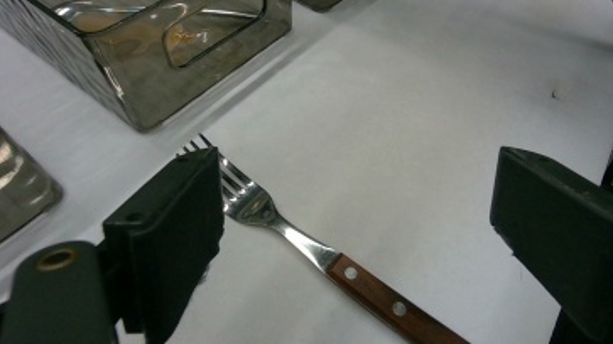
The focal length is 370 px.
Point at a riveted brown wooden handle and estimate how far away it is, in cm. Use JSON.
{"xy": [397, 312], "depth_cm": 16.4}
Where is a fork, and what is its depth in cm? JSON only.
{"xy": [250, 209], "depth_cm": 20.1}
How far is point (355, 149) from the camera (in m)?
0.233
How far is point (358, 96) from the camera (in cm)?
26.2
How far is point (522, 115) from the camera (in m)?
0.256
